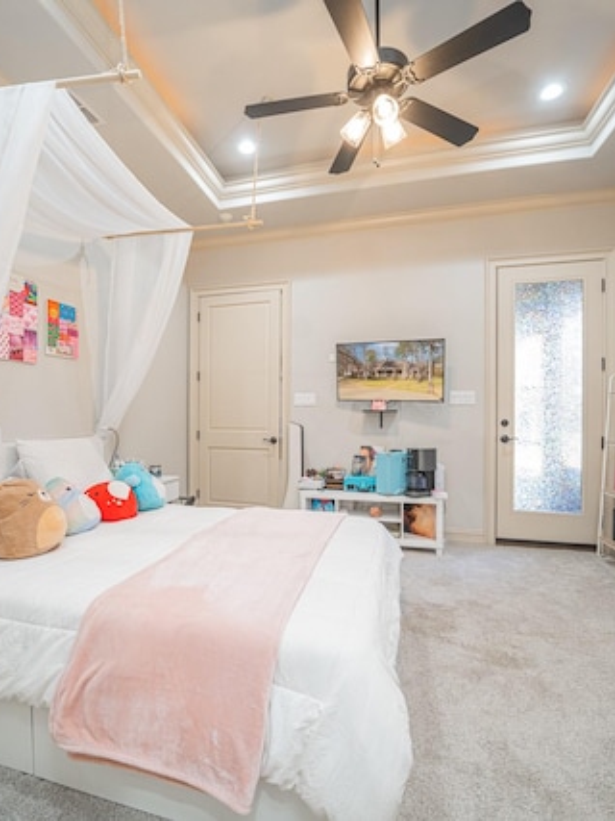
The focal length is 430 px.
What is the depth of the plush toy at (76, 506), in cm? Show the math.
Opposite edges: (59, 477), (84, 532)
True span ~ 28.3 cm
Apparent span = sqrt((84 - 59)**2 + (532 - 477)**2) = 60 px
Depth = focal length * true span / apparent span = 430 * 28.3 / 60 = 202.8 cm
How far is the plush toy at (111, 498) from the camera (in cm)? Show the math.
Opposite edges: (85, 493), (135, 493)
True span ~ 26.9 cm
Apparent span = 135 - 85 = 50 px
Depth = focal length * true span / apparent span = 430 * 26.9 / 50 = 231.3 cm
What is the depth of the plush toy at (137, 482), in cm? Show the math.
Opposite edges: (123, 462), (158, 509)
True span ~ 34.5 cm
Apparent span = sqrt((158 - 123)**2 + (509 - 462)**2) = 59 px
Depth = focal length * true span / apparent span = 430 * 34.5 / 59 = 251.4 cm
